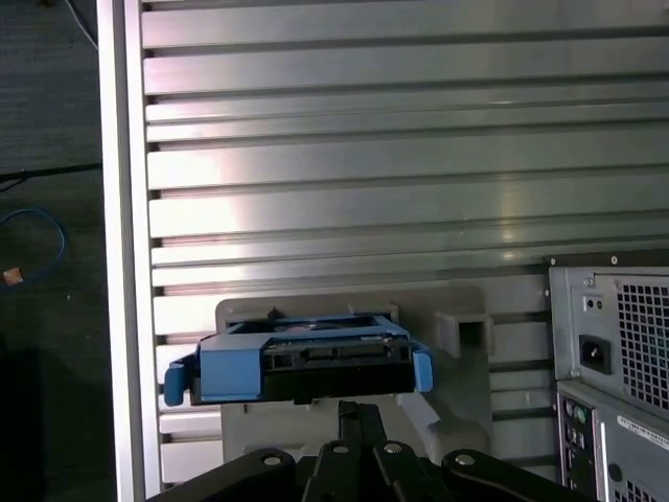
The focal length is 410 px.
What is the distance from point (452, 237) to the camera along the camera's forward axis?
34.4 centimetres

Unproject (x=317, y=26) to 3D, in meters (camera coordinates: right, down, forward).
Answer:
(-0.015, -0.193, 0.345)

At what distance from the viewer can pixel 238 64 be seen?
0.343 m

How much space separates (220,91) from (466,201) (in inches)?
8.88

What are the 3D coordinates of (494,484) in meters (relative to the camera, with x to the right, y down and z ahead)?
(0.037, 0.053, 0.095)

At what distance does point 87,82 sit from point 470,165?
1227mm

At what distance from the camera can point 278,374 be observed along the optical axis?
184 mm

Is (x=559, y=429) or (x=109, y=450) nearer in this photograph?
(x=559, y=429)

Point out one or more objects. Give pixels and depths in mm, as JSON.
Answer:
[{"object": "table slats", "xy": [365, 158], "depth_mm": 344}, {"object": "disk", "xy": [303, 362], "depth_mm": 184}]

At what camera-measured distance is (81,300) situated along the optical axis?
3.704ft

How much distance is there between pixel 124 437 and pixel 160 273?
0.445 feet

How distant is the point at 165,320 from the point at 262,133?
0.568 ft

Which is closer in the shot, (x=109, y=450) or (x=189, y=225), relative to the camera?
(x=189, y=225)

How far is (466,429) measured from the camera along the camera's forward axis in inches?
7.78

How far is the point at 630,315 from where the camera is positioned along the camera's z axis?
266mm

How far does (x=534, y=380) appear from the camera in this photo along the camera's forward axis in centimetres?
34.1

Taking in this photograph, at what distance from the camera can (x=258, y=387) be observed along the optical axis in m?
0.178

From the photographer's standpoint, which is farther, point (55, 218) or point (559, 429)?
point (55, 218)
